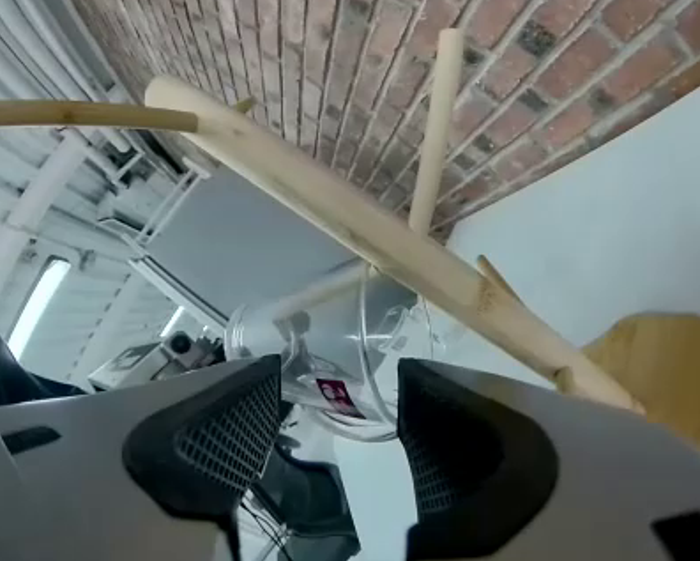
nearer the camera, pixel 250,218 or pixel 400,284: pixel 400,284
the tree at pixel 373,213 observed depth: 89 millimetres
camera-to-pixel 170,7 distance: 371 millimetres
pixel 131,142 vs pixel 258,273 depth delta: 447 millimetres
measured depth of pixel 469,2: 201 millimetres
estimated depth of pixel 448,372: 100 millimetres
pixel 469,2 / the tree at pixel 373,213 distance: 351 millimetres
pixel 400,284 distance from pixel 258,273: 814 millimetres
